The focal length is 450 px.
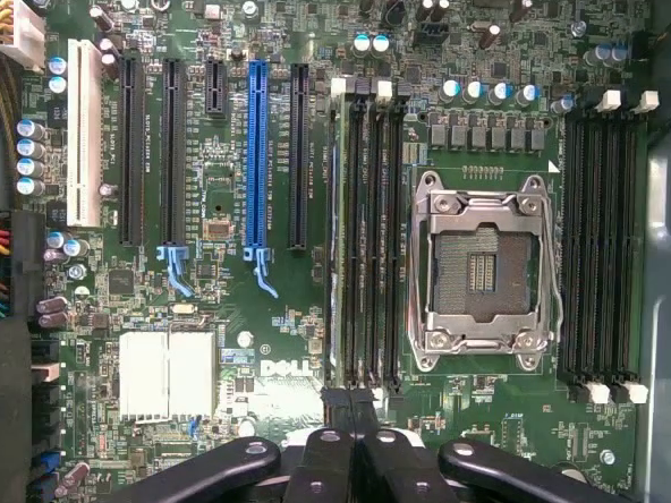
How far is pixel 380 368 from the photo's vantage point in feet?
0.750

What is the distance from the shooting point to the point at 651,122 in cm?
24.3

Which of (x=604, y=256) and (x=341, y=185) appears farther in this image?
(x=604, y=256)

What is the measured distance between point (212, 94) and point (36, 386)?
0.166 meters

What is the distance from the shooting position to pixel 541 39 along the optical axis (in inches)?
9.36

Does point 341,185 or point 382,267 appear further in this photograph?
point 382,267

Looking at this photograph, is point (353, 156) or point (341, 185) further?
point (353, 156)

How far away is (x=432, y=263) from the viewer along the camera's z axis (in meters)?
0.229

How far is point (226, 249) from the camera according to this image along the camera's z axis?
0.738 ft

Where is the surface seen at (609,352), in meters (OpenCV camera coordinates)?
(0.146, 0.054, 0.236)

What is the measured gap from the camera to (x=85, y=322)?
21.9 centimetres

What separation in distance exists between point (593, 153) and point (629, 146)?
0.020m

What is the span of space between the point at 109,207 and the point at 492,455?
203mm

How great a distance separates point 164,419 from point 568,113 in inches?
10.29

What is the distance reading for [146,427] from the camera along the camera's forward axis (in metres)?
0.222

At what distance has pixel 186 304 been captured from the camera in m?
0.223

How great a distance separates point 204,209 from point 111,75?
78mm

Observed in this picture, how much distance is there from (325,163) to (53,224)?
0.137 m

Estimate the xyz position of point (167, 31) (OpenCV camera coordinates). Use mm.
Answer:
(-84, -110, 222)

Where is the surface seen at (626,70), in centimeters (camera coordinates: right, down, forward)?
(15.7, -9.7, 24.2)

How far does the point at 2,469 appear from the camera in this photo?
0.579 ft
